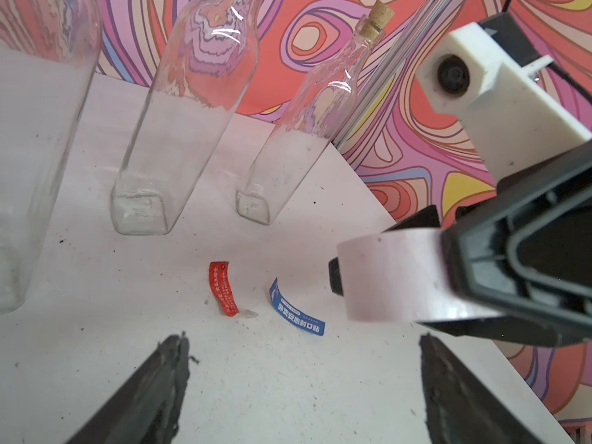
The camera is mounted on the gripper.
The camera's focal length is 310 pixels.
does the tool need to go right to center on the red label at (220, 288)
no
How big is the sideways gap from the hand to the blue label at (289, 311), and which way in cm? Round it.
left 1 cm
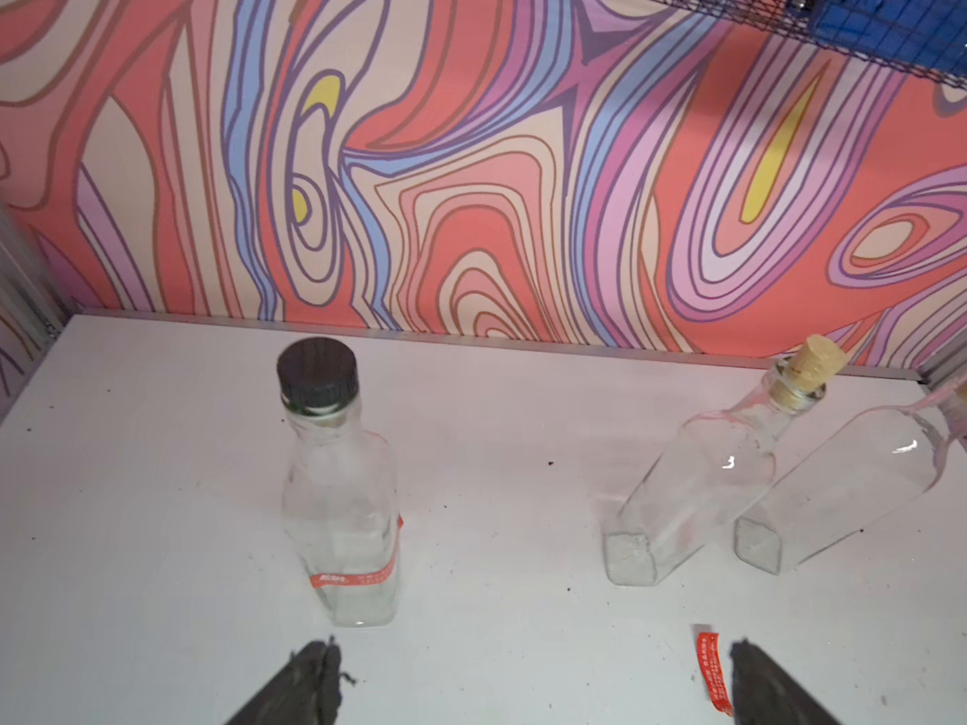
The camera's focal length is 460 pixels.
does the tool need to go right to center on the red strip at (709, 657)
yes
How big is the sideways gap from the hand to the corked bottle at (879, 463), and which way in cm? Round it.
right 26 cm
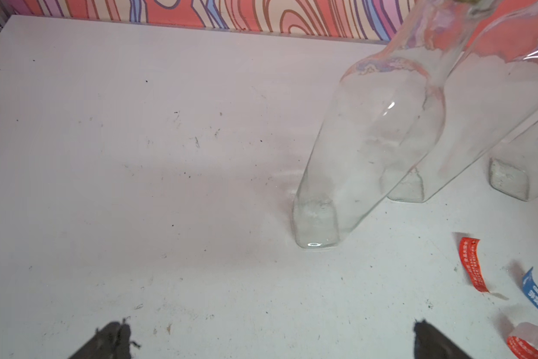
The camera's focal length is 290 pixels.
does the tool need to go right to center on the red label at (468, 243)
yes
